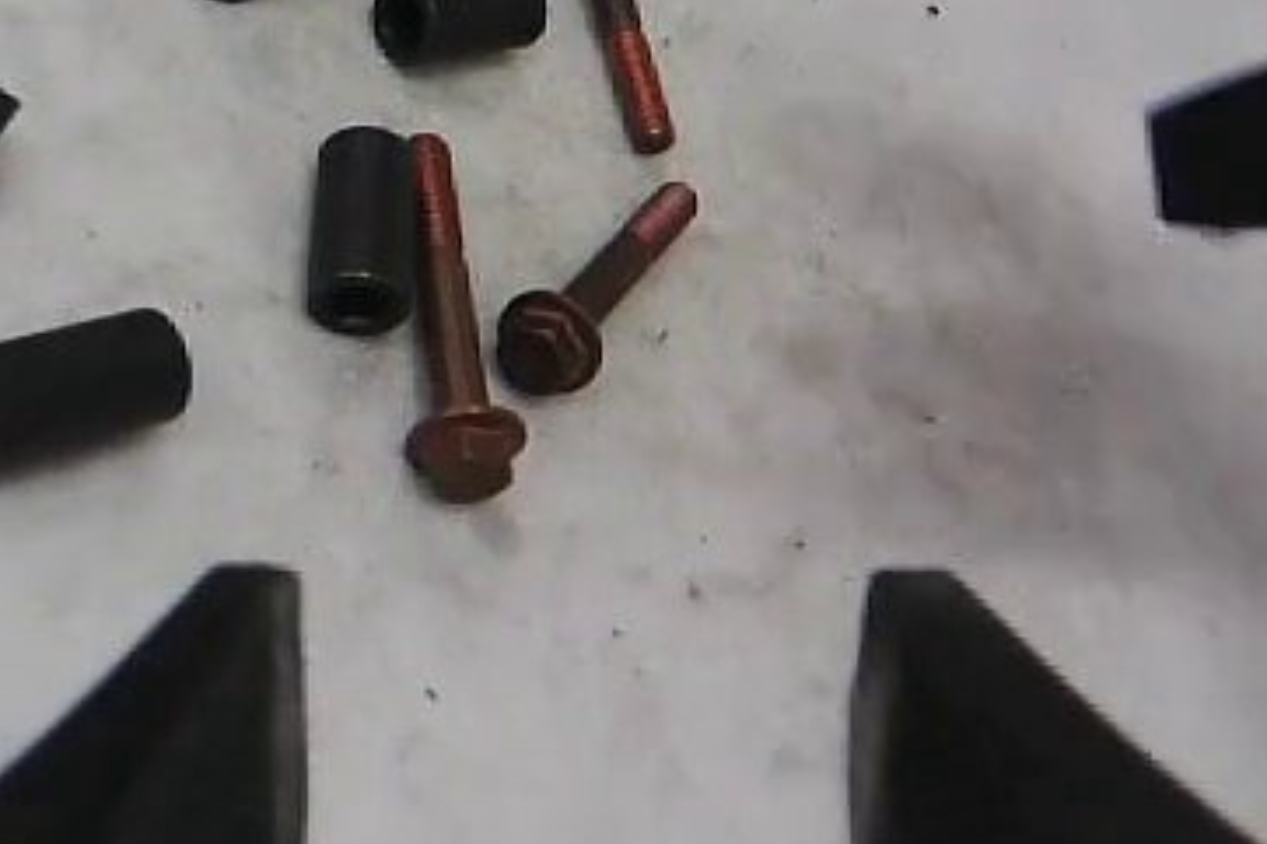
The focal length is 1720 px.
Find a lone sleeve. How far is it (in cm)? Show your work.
Location: (57, 393)
Endpoints: (41, 334), (70, 456)
Span in the image = sqrt((70 - 41)^2 + (456 - 334)^2) = 125 px
True span: about 1.8 cm
Distance from the camera = focal length * true span / span in the image = 1720 * 1.8 / 125 = 24.8 cm
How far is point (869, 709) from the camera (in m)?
0.111
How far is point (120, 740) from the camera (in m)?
0.090
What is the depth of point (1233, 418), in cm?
46.7
